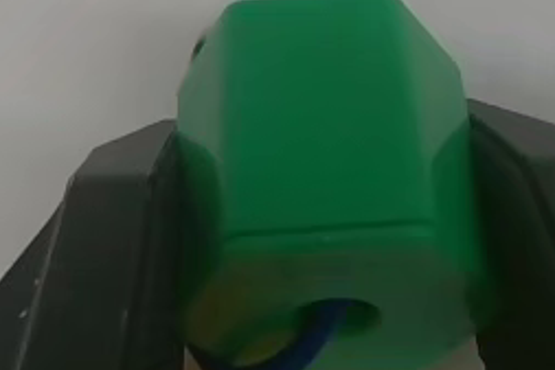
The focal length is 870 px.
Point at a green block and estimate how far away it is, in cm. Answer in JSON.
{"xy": [334, 182], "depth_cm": 7.6}
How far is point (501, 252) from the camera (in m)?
0.076
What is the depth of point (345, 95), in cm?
8.2
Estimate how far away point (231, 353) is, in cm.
8.7
